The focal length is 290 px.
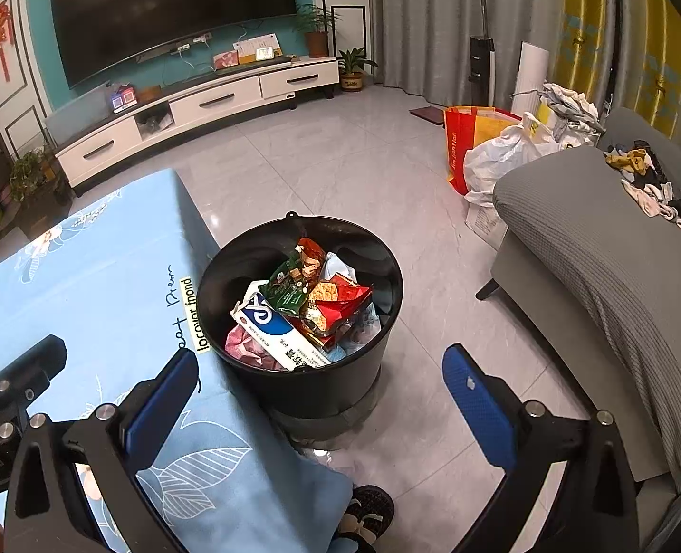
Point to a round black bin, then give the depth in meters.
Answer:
[299,384], 0.250 meters

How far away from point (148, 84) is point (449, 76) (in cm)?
206.8

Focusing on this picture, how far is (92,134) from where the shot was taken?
1.105 m

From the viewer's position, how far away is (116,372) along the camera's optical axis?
0.767 feet

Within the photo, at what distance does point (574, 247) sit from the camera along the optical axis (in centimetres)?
38.6

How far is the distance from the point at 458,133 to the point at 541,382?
89.8cm

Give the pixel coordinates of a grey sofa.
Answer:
(603, 261)

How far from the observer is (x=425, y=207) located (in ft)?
3.418

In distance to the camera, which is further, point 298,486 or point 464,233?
point 464,233

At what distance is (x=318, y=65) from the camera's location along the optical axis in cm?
163.2

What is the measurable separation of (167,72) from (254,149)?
959 millimetres

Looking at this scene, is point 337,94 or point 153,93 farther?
point 337,94

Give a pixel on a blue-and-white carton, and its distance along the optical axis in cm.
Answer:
(275,329), 29.3 cm

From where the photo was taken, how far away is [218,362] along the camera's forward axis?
253mm

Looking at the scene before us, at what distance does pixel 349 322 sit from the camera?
0.317 metres

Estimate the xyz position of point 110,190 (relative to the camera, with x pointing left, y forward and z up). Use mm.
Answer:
(1381, 1299, 510)

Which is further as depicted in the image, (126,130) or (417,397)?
(126,130)

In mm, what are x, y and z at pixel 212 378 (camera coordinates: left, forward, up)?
(117, 240, -95)

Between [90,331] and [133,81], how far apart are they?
194.8 centimetres

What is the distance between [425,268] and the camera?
2.827ft
